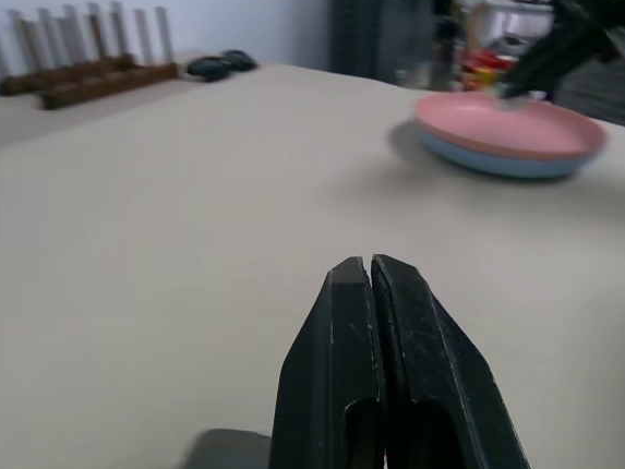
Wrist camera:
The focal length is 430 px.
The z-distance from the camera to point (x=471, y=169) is 39.6 centimetres.
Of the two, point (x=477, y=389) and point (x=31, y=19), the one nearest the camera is point (x=477, y=389).
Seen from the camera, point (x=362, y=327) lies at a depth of 6.9 centimetres.
